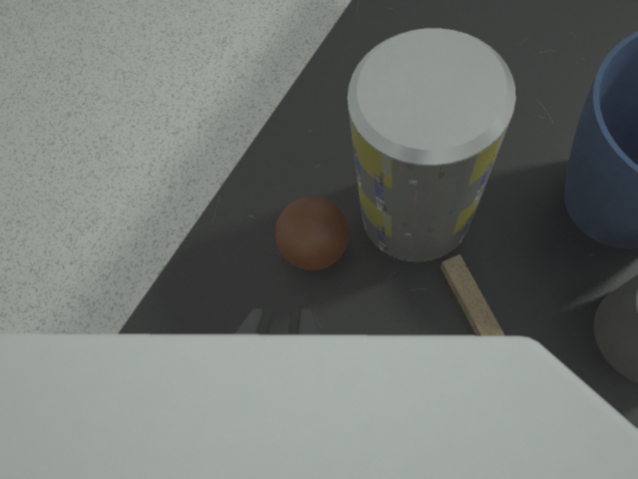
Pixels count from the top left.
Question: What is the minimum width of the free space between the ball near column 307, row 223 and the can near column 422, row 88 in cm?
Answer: around 1.0 cm

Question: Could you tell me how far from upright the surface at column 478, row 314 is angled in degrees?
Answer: around 89°

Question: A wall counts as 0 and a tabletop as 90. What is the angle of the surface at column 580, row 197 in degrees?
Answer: around 12°

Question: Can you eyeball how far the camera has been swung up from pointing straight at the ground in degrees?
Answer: around 23°

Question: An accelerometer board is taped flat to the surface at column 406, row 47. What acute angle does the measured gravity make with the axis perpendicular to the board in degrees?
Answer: around 0°

